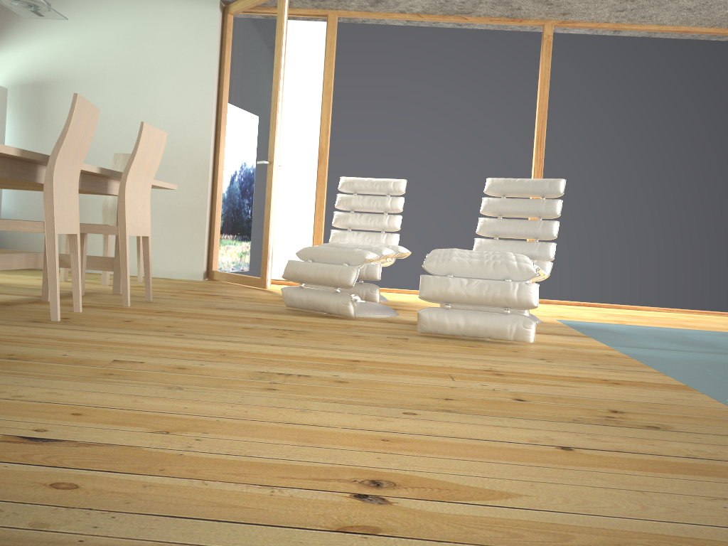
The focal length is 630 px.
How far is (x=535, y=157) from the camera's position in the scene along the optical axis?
547 centimetres

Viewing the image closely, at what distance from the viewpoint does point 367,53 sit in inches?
219

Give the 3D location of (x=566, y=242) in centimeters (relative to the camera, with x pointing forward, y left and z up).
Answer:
(549, -176, 10)

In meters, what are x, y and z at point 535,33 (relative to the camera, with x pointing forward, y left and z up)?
(5.47, -1.49, 1.91)

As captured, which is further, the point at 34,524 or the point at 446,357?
the point at 446,357

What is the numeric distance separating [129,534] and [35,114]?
5568 millimetres

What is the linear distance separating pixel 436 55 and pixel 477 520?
5.00 metres

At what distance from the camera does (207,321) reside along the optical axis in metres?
3.10

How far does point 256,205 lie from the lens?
16.8 ft

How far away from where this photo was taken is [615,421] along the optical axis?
174 cm

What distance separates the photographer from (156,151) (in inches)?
145

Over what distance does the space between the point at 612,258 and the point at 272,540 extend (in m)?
5.10

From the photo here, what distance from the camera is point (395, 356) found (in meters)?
2.50

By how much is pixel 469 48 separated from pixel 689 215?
2.39 metres

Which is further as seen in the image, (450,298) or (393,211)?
(393,211)

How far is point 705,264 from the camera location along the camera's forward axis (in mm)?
5429

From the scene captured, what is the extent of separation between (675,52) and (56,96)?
5399 mm

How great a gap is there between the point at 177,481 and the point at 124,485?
88 mm

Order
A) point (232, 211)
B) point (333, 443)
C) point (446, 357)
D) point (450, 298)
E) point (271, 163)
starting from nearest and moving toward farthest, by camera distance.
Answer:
point (333, 443) → point (446, 357) → point (450, 298) → point (271, 163) → point (232, 211)

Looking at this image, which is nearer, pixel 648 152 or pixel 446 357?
pixel 446 357

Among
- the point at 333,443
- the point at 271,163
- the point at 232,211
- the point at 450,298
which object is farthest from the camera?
the point at 232,211

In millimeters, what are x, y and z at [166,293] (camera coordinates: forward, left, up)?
(4250, 1330, -269)

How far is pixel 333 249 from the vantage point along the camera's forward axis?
12.4ft
